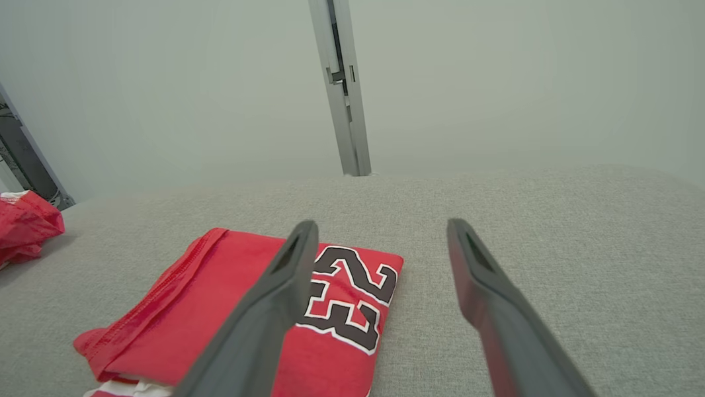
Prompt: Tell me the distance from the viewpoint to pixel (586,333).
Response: Maybe 22.4 centimetres.

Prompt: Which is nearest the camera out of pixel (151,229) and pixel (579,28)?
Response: Closer: pixel (151,229)

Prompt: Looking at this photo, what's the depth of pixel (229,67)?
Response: The depth is 79.0 centimetres.

